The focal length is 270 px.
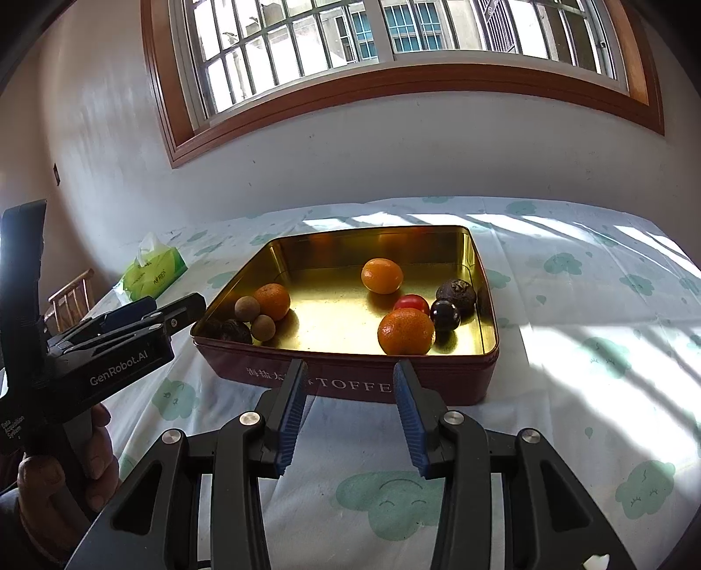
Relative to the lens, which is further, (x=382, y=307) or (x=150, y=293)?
(x=150, y=293)

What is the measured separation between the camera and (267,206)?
74.1 cm

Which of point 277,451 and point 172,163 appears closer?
point 277,451

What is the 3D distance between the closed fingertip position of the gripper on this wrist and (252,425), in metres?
0.065

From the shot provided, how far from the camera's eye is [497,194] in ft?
1.716

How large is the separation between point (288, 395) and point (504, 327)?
19.0 centimetres

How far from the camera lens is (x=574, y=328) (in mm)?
176

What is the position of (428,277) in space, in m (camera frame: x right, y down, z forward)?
(0.085, -0.021, 0.278)

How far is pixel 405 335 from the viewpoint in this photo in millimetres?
180

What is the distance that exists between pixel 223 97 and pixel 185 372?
1.029 meters

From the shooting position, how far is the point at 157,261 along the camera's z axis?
392mm

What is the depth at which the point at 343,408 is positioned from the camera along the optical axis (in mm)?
178

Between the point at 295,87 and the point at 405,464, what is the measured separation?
2.628 feet

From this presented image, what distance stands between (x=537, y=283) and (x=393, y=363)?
20.1 cm

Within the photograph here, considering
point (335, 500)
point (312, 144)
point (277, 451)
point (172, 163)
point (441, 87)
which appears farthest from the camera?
point (172, 163)

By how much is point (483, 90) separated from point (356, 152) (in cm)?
33.4

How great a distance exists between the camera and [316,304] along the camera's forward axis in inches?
11.05

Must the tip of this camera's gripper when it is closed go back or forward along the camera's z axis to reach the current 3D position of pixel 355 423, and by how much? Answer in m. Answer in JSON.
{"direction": "forward", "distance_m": 0.037}

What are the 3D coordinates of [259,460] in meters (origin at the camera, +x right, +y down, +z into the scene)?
(-0.025, 0.046, 0.063)

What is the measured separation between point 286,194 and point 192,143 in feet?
1.287

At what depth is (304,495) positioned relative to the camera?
0.129 meters

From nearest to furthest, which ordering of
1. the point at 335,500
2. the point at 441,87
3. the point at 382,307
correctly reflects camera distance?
the point at 335,500
the point at 382,307
the point at 441,87

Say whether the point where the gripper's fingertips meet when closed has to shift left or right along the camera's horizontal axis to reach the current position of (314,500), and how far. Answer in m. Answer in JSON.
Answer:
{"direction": "left", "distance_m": 0.021}

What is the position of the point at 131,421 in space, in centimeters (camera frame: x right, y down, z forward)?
(-21.9, 12.5, 18.4)

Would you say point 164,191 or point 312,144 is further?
point 164,191

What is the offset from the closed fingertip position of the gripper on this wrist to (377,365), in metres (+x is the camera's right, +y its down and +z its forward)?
(0.015, 0.003, 0.020)

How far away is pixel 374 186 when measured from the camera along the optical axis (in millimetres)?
615
